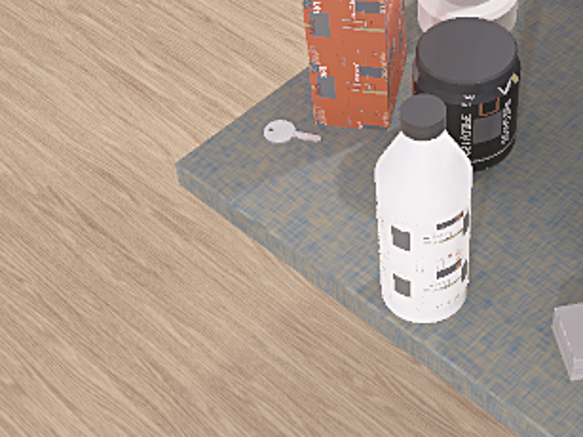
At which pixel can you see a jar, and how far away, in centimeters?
[471, 84], 88.3 centimeters

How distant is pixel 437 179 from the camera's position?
759 millimetres

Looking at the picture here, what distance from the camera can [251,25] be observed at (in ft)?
7.88

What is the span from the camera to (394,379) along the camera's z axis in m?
1.80

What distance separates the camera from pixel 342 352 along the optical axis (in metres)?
1.84

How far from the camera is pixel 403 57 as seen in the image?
1.04 m

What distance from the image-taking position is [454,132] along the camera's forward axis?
91.8cm

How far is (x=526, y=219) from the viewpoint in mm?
919

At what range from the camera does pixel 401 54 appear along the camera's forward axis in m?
1.02

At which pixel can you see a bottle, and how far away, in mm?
(424, 215), 772 mm
